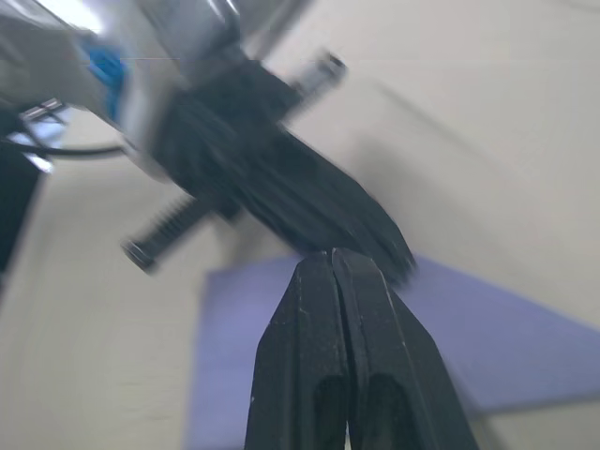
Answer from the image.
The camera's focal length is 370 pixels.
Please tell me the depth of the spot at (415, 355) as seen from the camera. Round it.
about 6 cm
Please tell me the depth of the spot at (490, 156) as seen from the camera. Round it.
about 16 cm
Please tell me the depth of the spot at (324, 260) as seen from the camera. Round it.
about 8 cm
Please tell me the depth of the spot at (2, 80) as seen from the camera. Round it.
about 17 cm
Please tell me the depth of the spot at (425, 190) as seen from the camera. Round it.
about 15 cm
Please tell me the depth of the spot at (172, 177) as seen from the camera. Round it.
about 14 cm
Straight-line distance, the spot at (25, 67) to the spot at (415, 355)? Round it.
about 19 cm
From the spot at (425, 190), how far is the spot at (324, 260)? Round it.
about 9 cm
